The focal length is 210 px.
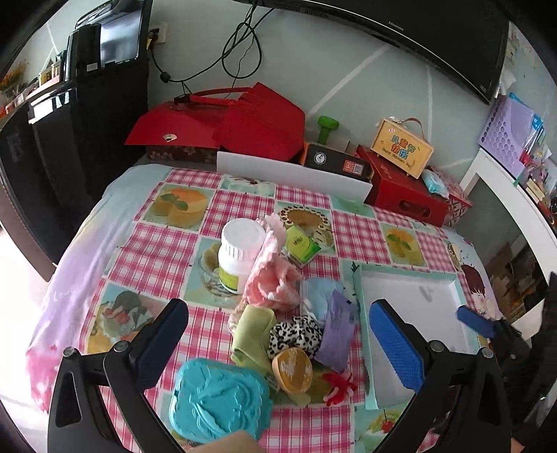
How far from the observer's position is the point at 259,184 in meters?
0.448

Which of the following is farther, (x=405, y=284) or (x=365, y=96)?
(x=365, y=96)

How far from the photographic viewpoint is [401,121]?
1.808 ft

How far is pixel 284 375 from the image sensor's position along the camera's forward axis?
166mm

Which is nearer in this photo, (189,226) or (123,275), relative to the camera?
(123,275)

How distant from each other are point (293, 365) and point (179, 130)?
1.903ft

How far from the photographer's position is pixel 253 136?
446 mm

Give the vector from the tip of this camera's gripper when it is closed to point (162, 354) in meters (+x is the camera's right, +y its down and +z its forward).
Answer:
(-0.048, 0.014, -0.059)

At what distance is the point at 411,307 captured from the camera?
317 millimetres

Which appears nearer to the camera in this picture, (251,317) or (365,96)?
(251,317)

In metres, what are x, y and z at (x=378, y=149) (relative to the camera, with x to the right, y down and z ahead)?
(0.345, -0.306, 0.624)

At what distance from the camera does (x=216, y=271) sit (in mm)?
305

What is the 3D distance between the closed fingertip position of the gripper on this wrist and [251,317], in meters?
0.109

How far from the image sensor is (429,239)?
462mm

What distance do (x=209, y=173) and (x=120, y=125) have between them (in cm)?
36.6

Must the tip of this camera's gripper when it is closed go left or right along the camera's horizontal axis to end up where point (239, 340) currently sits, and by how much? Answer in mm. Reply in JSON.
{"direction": "left", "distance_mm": 35}

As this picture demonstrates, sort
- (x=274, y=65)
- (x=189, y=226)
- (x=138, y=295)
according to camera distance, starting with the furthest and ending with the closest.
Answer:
1. (x=274, y=65)
2. (x=189, y=226)
3. (x=138, y=295)

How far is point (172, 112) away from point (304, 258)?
22.55 inches

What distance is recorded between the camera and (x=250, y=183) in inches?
17.51

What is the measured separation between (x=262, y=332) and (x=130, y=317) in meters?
0.179

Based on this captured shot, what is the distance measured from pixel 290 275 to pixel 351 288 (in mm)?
138

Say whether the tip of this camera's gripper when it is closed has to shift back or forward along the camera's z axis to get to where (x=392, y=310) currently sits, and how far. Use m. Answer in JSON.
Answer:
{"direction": "back", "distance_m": 0.041}

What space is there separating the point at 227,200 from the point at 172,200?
0.111 m

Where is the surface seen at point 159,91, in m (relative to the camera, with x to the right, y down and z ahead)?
(-0.432, -0.545, 0.554)

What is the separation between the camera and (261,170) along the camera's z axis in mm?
493

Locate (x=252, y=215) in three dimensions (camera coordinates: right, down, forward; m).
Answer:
(-0.045, -0.044, 0.390)

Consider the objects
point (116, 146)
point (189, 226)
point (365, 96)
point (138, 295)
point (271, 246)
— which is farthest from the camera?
point (365, 96)
